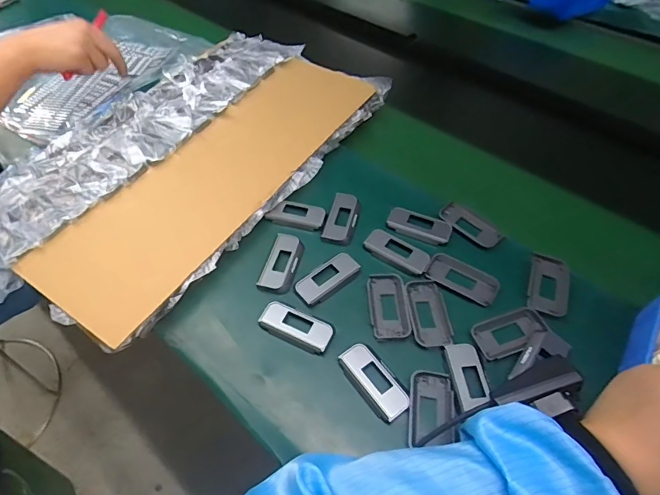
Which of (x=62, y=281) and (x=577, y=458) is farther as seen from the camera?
(x=62, y=281)

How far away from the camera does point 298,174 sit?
21.74 inches

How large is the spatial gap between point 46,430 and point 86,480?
18.2 centimetres

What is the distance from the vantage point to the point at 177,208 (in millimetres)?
512

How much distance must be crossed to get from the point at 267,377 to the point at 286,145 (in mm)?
304

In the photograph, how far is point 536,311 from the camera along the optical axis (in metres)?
0.450

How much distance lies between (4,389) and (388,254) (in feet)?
3.586

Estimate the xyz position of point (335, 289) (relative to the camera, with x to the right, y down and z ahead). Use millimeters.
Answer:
(5, 45, 475)

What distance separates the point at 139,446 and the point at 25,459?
0.905 ft

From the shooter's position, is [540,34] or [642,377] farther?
[540,34]

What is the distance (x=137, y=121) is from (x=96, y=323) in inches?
12.04

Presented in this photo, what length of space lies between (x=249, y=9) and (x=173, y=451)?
3.530ft

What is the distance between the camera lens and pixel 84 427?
1.052m

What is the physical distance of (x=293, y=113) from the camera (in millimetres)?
618

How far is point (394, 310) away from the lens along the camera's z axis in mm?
462

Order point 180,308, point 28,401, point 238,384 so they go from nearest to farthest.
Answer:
point 238,384 < point 180,308 < point 28,401

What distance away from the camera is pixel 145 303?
434mm

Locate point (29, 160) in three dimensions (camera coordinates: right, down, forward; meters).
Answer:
(-0.388, -0.112, 0.539)

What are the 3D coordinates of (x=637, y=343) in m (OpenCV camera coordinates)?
(0.274, 0.086, 0.403)

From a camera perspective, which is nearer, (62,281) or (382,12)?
(62,281)

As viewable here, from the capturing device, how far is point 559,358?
14.07 inches

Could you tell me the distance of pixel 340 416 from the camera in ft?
1.309

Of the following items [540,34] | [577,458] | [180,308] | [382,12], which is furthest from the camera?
[382,12]
